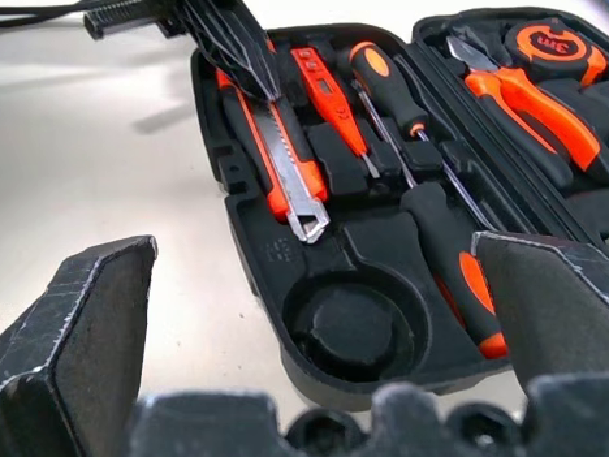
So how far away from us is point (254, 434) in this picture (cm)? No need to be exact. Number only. 5
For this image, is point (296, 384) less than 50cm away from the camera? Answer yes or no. Yes.
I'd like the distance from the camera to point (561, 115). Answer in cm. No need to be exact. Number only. 30
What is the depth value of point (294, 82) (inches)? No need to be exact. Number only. 12
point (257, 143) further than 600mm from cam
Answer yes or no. No.
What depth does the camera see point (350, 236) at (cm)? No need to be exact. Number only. 23
